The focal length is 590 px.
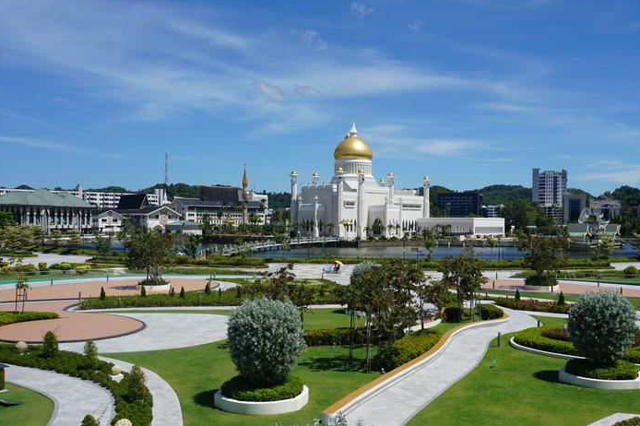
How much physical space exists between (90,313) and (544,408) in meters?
28.4

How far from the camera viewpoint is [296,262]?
68291 millimetres

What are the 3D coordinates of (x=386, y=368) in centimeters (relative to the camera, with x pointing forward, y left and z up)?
(2278, -265, -616)

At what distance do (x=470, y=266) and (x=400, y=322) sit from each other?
968 cm

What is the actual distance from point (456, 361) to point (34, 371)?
54.5 feet

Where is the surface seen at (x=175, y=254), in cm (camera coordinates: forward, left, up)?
(6645, 1600, -478)

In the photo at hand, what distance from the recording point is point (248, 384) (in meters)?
18.7

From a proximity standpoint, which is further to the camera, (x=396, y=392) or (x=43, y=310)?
(x=43, y=310)

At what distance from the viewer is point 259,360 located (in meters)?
18.1

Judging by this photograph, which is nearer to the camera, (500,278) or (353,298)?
(353,298)

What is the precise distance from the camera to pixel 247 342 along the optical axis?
18.0 metres

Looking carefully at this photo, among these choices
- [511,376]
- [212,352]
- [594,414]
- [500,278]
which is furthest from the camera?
[500,278]

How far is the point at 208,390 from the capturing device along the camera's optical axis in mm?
20350

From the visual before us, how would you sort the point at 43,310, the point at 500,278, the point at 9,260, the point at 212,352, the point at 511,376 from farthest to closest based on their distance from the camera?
the point at 9,260
the point at 500,278
the point at 43,310
the point at 212,352
the point at 511,376

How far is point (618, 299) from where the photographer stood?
2043 cm

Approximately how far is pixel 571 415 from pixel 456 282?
608 inches

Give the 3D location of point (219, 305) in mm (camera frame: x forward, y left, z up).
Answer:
(38732, 6579, -6129)

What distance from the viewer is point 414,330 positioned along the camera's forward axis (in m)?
30.3

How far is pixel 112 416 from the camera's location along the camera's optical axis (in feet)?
58.1

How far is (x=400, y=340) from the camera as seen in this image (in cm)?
2605

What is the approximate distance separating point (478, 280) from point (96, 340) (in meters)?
19.9

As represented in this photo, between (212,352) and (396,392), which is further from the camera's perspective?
(212,352)

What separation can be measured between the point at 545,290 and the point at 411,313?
26.3 m
